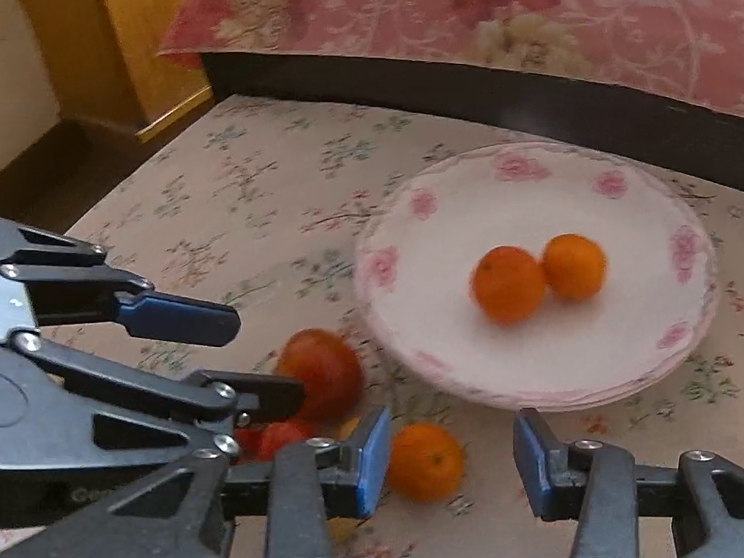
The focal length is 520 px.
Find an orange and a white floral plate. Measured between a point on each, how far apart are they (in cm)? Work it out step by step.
Orange: pixel (508, 285), depth: about 24.0 cm
White floral plate: pixel (589, 354), depth: about 23.9 cm
Difference across the image: about 5.1 cm
Depth difference = 24.0 - 23.9 = 0.1 cm
Distance = sqrt(difference across the image^2 + depth difference^2) = sqrt(5.1^2 + 0.1^2) = 5.1 cm
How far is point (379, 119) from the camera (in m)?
0.409
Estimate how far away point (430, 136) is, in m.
0.387
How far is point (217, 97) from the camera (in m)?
0.494
